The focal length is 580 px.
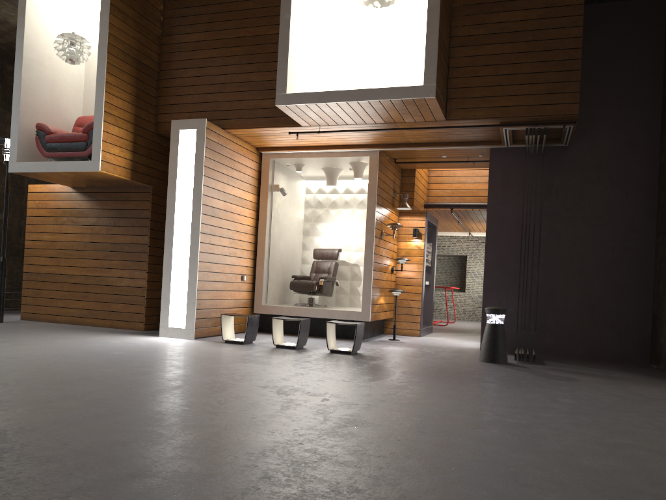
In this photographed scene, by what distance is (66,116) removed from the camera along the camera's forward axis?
9.07 m

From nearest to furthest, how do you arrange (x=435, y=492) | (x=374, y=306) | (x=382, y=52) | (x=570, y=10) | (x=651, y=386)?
(x=435, y=492) < (x=651, y=386) < (x=570, y=10) < (x=382, y=52) < (x=374, y=306)

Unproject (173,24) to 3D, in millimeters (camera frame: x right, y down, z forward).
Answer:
(-2437, -3895, 8829)

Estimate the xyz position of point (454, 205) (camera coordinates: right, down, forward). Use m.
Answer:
(2.42, -1.45, 11.41)

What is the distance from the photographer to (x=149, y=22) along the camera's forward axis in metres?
8.62

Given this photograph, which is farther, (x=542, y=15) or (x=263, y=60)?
(x=263, y=60)

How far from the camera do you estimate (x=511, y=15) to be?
285 inches

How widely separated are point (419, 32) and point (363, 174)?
2.81 m

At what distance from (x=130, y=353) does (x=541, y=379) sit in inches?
172

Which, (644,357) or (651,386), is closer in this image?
(651,386)

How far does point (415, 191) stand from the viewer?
35.1ft

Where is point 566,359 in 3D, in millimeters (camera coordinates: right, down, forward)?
(3265, 1122, 8065)

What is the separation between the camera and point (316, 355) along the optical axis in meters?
6.91

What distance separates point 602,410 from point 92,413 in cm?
366

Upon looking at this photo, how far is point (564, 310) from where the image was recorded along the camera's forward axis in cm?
825

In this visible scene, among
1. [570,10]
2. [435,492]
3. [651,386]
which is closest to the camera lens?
[435,492]

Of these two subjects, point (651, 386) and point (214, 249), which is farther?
point (214, 249)

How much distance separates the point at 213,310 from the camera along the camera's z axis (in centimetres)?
846

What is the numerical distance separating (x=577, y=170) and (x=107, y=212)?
23.4 ft

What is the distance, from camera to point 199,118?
864cm

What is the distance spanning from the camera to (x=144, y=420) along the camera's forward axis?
338cm

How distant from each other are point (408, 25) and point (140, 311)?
19.3ft

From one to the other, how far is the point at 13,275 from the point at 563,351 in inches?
410
